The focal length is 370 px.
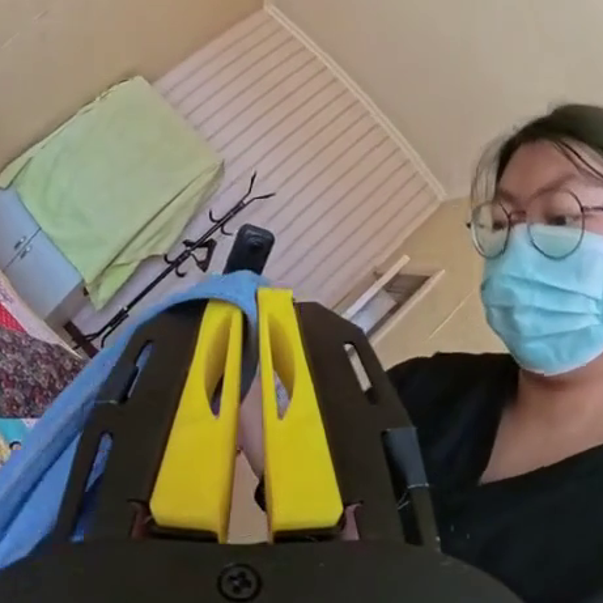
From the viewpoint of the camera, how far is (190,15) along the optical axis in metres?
2.091

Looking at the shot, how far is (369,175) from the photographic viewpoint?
9.765 ft

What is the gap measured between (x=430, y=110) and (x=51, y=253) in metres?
2.917

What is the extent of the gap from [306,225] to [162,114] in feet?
4.514

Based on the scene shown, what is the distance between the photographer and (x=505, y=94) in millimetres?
1915

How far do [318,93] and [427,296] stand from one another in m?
1.927

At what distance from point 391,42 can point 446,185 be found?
4.248 feet

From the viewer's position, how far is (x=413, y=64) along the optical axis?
228.6 centimetres

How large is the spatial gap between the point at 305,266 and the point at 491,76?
191.7 cm

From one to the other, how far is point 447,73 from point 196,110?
1.887 metres

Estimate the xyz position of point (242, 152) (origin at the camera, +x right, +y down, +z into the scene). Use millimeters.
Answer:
(-441, -1163, 2701)

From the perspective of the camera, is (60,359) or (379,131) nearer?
(60,359)

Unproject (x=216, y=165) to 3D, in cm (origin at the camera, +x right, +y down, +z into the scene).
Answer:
(-57.4, -94.3, 239.3)

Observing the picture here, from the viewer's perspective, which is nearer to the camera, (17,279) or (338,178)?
(17,279)

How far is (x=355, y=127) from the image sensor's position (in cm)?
291.8

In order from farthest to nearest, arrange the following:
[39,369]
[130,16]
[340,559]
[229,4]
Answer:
[229,4], [130,16], [39,369], [340,559]

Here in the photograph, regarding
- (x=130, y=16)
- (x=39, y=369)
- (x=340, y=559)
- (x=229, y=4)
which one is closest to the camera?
(x=340, y=559)

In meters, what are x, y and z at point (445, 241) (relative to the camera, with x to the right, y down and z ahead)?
(1.039, -0.424, 2.533)

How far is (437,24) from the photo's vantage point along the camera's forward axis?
1870 millimetres

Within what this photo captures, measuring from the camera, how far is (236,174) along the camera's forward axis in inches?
106.16

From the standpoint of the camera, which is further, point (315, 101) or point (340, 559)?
point (315, 101)

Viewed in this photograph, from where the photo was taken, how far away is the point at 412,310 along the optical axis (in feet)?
7.168

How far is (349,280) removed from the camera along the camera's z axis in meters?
3.038
